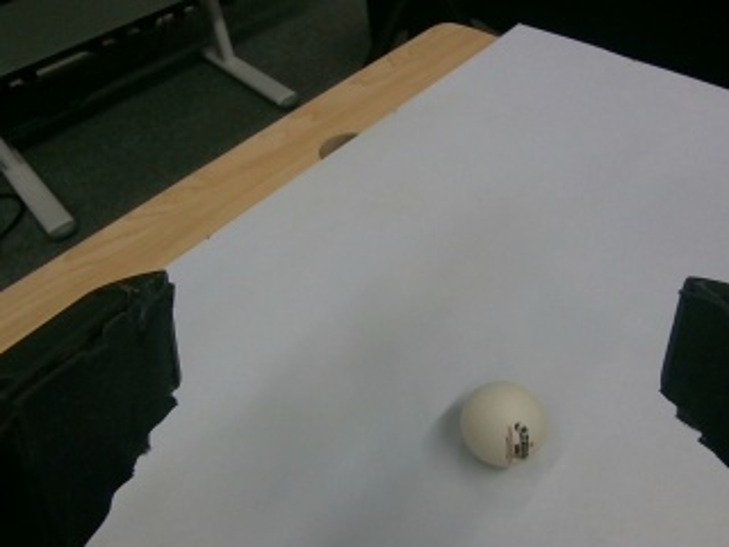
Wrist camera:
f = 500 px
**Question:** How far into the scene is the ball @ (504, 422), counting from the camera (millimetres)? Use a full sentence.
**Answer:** The ball @ (504, 422) appears at a camera distance of 223 millimetres.

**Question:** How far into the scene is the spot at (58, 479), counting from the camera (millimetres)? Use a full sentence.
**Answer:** The spot at (58, 479) appears at a camera distance of 61 millimetres.

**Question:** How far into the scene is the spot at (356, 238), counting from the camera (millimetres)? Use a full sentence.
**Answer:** The spot at (356, 238) appears at a camera distance of 350 millimetres.

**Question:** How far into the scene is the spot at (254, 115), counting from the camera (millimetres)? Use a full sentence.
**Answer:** The spot at (254, 115) appears at a camera distance of 1557 millimetres.

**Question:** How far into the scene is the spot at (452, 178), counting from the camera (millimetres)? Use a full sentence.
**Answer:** The spot at (452, 178) appears at a camera distance of 381 millimetres.

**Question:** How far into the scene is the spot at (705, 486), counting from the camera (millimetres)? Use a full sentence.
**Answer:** The spot at (705, 486) appears at a camera distance of 233 millimetres.

